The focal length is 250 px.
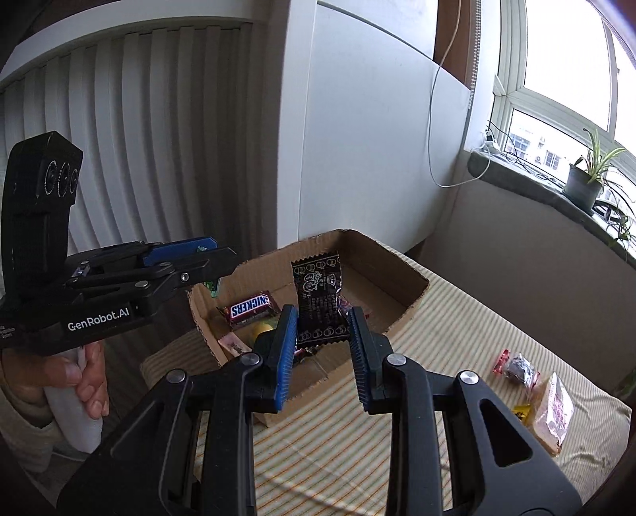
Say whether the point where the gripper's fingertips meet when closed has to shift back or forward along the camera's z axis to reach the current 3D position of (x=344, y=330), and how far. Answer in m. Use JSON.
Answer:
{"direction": "back", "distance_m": 0.018}

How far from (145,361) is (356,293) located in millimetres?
300

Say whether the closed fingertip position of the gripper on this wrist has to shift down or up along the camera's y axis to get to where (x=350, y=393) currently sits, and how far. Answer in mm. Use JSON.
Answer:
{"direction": "down", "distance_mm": 113}

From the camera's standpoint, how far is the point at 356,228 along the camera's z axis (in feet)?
1.443

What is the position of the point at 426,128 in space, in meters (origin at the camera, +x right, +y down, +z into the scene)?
(0.226, -0.261, 0.436)

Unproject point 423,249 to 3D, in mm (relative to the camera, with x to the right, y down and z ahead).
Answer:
(385, -7, 856)

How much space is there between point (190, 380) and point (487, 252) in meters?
0.830

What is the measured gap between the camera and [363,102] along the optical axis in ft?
0.960

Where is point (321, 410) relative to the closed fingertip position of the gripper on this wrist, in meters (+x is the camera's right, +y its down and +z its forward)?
(0.001, 0.122, 0.078)

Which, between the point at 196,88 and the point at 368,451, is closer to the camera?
the point at 368,451

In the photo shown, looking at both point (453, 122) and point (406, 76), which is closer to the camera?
point (406, 76)

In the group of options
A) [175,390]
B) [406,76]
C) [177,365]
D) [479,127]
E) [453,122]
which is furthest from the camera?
[479,127]

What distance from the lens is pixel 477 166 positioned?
0.595 meters

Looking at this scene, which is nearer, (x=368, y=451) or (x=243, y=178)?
(x=368, y=451)

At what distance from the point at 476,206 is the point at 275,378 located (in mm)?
787

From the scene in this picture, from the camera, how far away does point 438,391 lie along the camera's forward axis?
2.42 inches

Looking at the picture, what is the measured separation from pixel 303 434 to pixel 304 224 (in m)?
0.260

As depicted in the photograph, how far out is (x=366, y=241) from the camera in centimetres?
35.9

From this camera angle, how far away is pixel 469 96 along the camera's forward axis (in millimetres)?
514

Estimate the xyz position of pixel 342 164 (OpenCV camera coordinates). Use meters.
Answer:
(0.032, -0.123, 0.329)

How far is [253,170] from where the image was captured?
300 mm

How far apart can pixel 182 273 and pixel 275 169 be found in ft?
0.581

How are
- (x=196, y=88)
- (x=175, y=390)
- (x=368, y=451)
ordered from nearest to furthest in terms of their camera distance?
1. (x=175, y=390)
2. (x=368, y=451)
3. (x=196, y=88)

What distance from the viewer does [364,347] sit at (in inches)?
3.34

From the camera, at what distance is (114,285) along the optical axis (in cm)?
8.6

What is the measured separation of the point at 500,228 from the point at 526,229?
0.093 metres

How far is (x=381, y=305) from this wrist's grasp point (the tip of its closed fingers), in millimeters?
222
